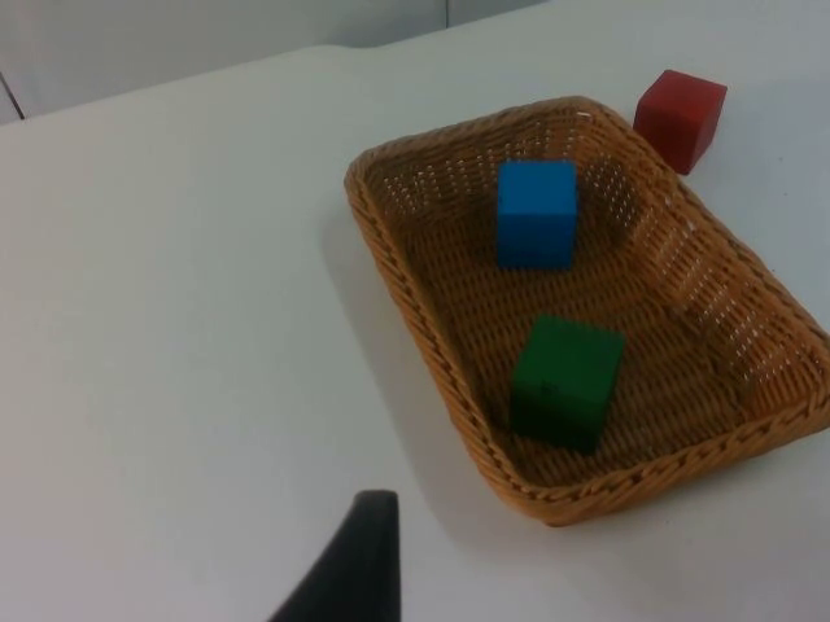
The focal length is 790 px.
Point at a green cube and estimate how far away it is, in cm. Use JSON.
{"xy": [568, 359], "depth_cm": 41.3}
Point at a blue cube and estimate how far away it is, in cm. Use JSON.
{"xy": [537, 191], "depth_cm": 50.3}
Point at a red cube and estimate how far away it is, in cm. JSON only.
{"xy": [678, 110], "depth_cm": 56.8}
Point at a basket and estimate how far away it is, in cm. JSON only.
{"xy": [721, 382], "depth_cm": 46.3}
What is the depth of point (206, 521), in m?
0.433
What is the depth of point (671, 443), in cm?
43.9
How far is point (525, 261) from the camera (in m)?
0.524
